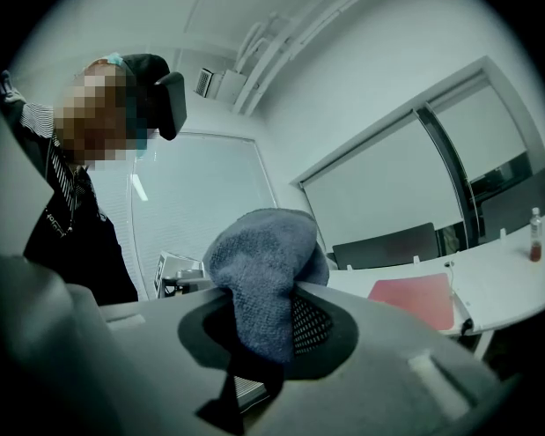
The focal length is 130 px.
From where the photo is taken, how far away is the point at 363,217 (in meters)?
0.780

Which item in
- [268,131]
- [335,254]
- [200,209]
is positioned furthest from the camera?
[268,131]

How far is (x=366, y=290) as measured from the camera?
565mm

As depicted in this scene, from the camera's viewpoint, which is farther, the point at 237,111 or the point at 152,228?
the point at 237,111

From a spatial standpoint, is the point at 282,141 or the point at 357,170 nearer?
the point at 357,170

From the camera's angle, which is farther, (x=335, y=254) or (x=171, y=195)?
(x=335, y=254)

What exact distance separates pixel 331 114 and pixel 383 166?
44.7 centimetres

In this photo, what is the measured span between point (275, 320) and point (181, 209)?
2.101 feet

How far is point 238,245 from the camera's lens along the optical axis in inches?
3.67

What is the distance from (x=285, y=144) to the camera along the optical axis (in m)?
0.969

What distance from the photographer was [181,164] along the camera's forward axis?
59.1cm

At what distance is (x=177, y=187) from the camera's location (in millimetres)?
556

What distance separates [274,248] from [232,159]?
83.5cm

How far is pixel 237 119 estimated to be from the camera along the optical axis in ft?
2.996

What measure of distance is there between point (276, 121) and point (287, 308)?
4.144ft

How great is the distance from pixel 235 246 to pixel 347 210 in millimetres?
942

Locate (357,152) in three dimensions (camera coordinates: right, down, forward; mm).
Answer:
(543, -418, 715)

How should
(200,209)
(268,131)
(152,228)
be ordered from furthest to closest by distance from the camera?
(268,131) > (200,209) > (152,228)

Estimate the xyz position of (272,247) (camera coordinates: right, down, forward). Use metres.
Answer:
(0.000, 0.021, 0.092)

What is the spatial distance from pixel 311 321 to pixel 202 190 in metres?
0.702

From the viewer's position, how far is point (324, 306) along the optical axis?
0.066 metres

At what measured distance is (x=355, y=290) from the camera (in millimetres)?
617

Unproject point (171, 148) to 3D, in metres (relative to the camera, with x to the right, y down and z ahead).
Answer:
(-0.554, -0.376, 0.573)
